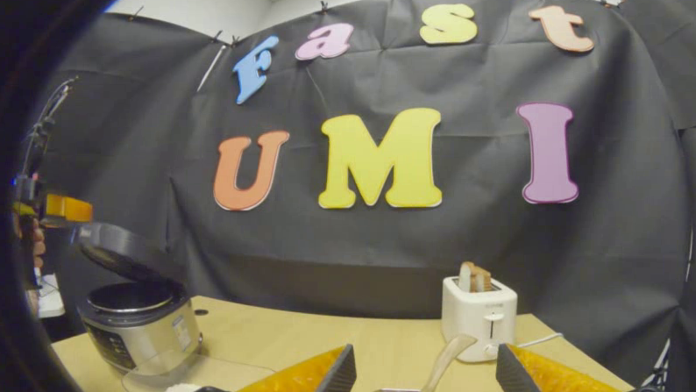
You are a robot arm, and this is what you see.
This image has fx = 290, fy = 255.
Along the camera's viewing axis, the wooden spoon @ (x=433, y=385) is 238 millimeters out.
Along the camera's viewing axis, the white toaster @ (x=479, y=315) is 433 millimeters out.
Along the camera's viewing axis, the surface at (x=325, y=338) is 618 millimeters out.
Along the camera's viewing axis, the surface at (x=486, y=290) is 504 millimeters out.
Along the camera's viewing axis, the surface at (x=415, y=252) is 731 millimeters out.
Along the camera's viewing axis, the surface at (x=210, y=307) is 820 millimeters out.
